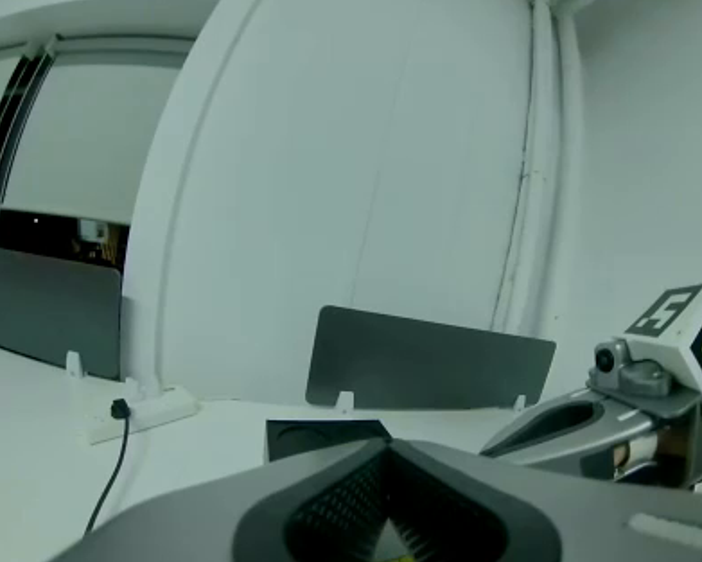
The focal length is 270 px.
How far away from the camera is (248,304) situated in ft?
2.146

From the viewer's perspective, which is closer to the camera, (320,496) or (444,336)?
(320,496)

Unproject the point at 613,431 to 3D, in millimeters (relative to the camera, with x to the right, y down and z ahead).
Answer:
(139, 79, 92)

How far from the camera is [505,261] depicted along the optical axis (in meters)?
0.831

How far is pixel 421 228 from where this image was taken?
2.472 ft

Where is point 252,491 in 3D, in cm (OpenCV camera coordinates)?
(-2.9, 5.8, 6.2)

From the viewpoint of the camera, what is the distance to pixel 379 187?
2.359 feet

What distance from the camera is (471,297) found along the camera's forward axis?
80.7 cm

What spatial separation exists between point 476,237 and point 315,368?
62.3cm

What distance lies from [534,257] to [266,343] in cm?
83.7

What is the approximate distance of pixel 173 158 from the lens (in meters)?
0.568

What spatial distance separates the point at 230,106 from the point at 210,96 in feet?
0.193

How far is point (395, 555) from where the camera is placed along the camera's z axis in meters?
0.193

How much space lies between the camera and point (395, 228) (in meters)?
0.736

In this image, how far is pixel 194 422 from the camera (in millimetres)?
450

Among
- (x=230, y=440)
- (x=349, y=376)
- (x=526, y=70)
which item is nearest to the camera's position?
(x=230, y=440)

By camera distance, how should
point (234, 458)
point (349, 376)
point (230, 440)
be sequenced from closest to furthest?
point (234, 458), point (230, 440), point (349, 376)

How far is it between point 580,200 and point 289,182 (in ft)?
3.291

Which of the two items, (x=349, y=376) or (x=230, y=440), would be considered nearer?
(x=230, y=440)

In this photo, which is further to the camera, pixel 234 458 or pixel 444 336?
pixel 444 336

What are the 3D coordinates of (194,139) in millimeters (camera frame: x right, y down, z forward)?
(-382, -346, 592)

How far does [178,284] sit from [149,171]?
27.5 cm

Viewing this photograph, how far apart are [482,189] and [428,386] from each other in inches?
25.12
